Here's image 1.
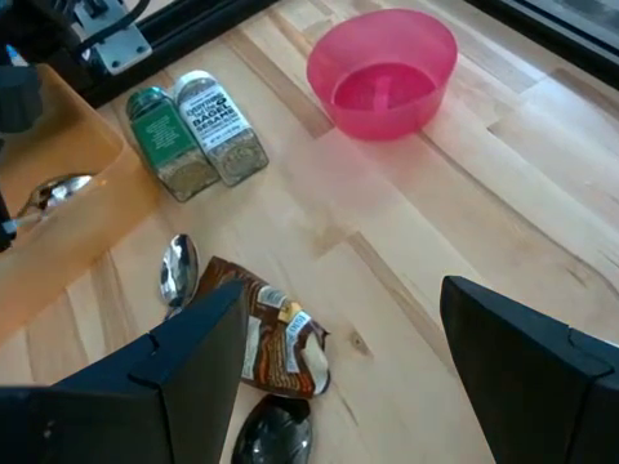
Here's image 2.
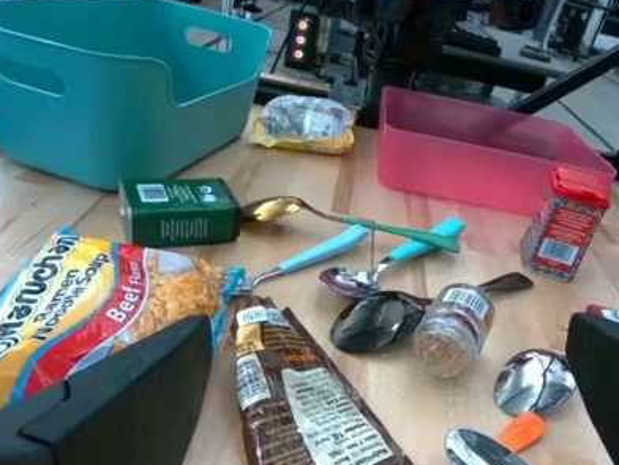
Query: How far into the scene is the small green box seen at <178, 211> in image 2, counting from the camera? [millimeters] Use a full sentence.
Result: The distance from the camera to the small green box seen at <178, 211> in image 2 is 378 millimetres.
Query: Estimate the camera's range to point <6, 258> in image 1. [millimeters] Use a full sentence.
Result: The z-distance from the camera to point <6, 258> in image 1 is 300 millimetres.
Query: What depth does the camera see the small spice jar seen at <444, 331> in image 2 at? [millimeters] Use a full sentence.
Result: The scene depth at the small spice jar seen at <444, 331> in image 2 is 297 millimetres.
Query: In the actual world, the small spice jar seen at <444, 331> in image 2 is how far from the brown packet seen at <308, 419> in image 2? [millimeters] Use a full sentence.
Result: The segment joining the small spice jar seen at <444, 331> in image 2 and the brown packet seen at <308, 419> in image 2 has a length of 97 millimetres.
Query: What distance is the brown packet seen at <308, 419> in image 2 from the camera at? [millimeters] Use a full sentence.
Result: The z-distance from the camera to the brown packet seen at <308, 419> in image 2 is 256 millimetres.
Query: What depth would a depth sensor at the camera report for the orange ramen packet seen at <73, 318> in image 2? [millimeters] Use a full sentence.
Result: The orange ramen packet seen at <73, 318> in image 2 sits 251 millimetres from the camera.
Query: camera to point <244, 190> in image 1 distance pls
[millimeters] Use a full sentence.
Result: Looking through the camera, point <244, 190> in image 1 is about 355 millimetres away.
